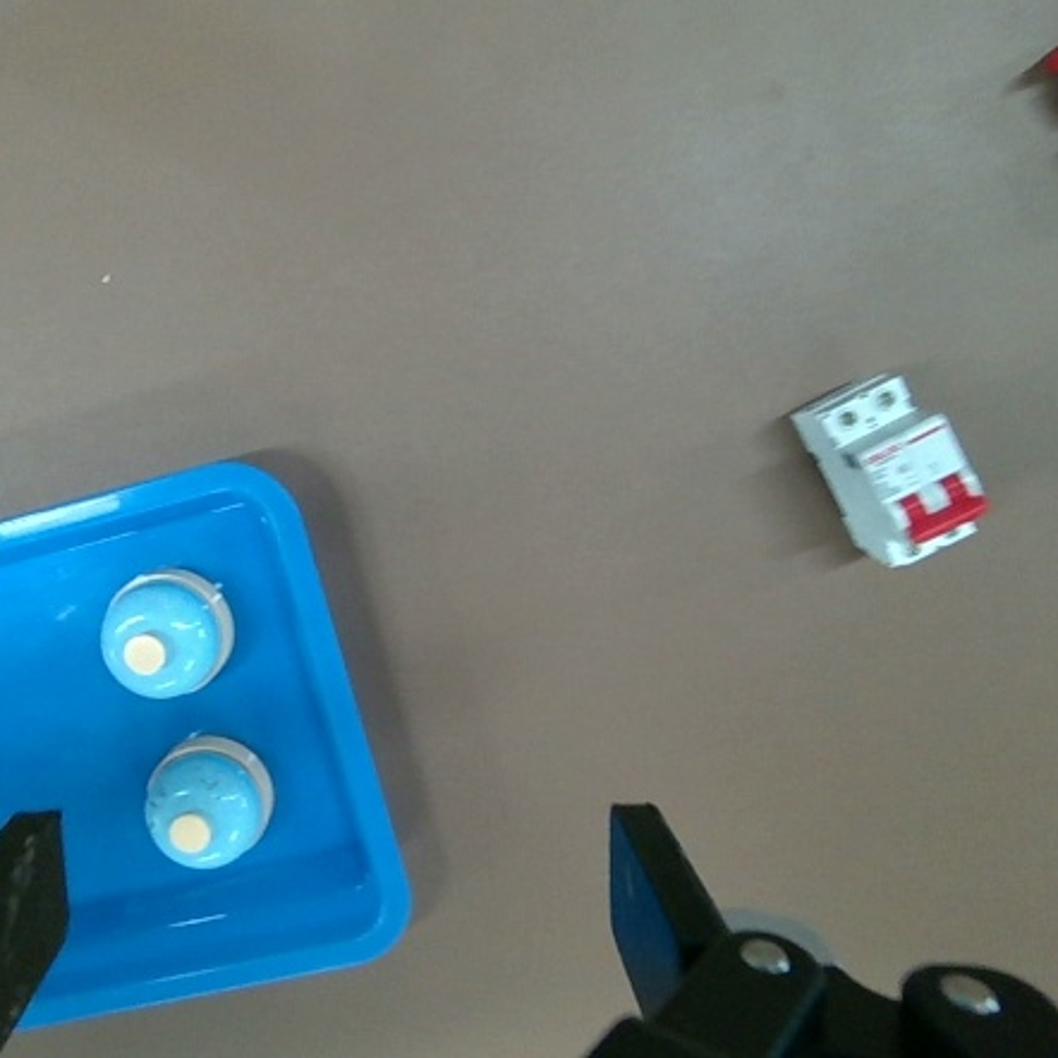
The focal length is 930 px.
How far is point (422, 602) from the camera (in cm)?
46.7
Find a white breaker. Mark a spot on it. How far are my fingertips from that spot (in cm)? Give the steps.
Where the fingertips would meet: pixel (336, 824), depth ≈ 16.4 cm
White breaker: pixel (906, 484), depth ≈ 37.5 cm
Forward = object depth − fingertip depth = 37.5 − 16.4 = 21.1 cm
Right of the fingertips ≈ 21.8 cm
Down from the fingertips ≈ -6.1 cm
Straight-line distance = √(forward² + right² + down²) = √(21.1² + 21.8² + (-6.1)²) = 30.9 cm
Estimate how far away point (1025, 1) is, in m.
0.40
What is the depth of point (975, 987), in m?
0.10
